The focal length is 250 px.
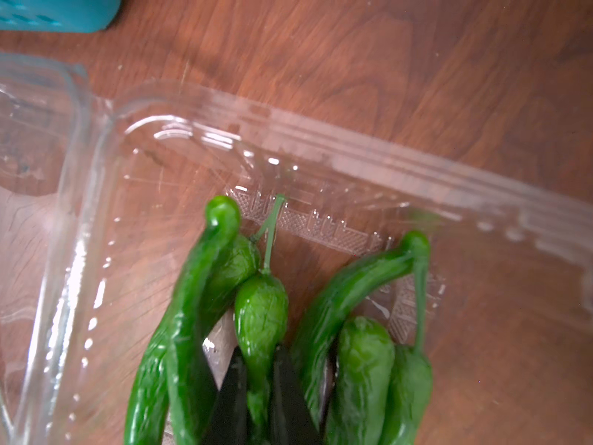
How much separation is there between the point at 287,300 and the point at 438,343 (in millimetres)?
68

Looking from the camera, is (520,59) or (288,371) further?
(520,59)

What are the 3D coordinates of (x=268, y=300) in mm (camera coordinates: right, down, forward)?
(-11, 26, 90)

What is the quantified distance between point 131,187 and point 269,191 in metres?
0.063

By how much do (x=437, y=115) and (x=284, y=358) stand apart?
0.103 meters

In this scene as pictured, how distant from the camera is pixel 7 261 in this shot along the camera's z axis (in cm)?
10.7

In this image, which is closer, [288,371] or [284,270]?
[288,371]

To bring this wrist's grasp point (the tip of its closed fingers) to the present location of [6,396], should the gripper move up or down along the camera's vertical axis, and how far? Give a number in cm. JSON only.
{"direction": "down", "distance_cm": 3.7}

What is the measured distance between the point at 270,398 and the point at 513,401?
0.340 ft

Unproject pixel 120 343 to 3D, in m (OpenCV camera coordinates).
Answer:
(-0.086, 0.055, 0.111)

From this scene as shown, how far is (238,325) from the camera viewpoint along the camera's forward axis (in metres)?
0.089

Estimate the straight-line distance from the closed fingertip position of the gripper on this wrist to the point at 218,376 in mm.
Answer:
32

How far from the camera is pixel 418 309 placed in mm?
112

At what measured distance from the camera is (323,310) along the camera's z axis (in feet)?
0.330

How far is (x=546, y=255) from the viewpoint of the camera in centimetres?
11.1

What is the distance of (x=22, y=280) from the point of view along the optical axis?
0.108 meters

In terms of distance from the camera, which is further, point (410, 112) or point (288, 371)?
point (410, 112)

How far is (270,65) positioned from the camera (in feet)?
0.335

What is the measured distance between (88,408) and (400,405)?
0.477 feet

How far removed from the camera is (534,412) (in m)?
0.117

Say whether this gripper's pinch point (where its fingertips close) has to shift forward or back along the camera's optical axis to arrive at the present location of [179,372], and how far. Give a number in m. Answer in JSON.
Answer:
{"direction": "back", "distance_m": 0.021}

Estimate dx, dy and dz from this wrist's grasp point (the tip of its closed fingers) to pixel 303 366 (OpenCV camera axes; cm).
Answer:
(1.4, 0.1, 0.1)

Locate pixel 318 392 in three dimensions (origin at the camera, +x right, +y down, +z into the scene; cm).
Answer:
(0.7, 5.9, 9.5)

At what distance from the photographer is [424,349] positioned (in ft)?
0.373

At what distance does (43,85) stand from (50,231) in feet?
0.210
